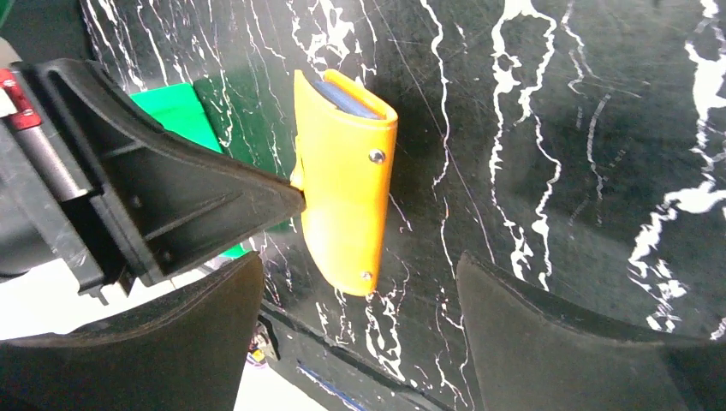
Quick one: depth of the surface at (x=642, y=230)?
A. 29.5 centimetres
B. 14.5 centimetres
B.
The surface at (x=681, y=276) further away than the surface at (x=70, y=26)?
A. No
B. Yes
A.
Can you estimate how far the surface at (x=642, y=230) is from the surface at (x=354, y=107)?
A. 18.1 centimetres
B. 26.1 centimetres
C. 12.6 centimetres
C.
